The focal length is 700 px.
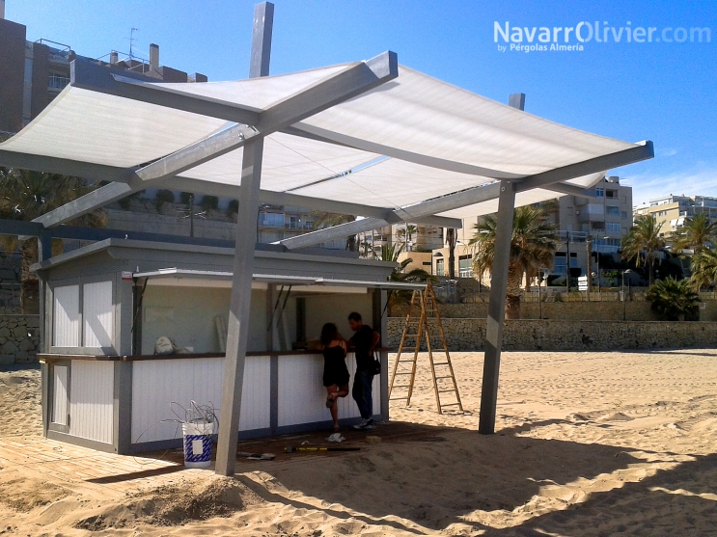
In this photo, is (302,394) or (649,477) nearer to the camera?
(649,477)

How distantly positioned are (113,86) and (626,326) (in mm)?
36419

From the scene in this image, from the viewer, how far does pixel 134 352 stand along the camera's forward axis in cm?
850

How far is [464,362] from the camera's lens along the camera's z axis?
25334 mm

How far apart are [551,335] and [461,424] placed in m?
25.2

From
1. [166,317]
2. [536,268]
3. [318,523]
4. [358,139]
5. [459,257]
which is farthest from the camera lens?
[459,257]

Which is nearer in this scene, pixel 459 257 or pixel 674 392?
pixel 674 392

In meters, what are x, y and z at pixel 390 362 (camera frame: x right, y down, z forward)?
(1.14, 3.34, 24.91)

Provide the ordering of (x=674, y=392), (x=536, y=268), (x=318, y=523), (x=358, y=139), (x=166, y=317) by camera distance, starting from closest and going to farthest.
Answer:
(x=318, y=523)
(x=358, y=139)
(x=166, y=317)
(x=674, y=392)
(x=536, y=268)

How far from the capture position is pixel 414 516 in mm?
6136

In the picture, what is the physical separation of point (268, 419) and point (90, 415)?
2.30m

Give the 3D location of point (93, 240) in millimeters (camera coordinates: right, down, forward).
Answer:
(-4190, -442, 10946)

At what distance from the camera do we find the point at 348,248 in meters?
32.9

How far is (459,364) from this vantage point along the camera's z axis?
24643 millimetres

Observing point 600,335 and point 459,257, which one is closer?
point 600,335

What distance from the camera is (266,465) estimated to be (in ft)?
23.9

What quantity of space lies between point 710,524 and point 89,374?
7154 mm

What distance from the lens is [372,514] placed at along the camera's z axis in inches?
240

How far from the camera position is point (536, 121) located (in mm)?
6824

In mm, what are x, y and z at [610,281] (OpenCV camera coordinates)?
(21824, 1169, 60668)

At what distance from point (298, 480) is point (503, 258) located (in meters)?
4.56

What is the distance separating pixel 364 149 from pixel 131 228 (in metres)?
31.6

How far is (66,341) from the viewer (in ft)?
31.5
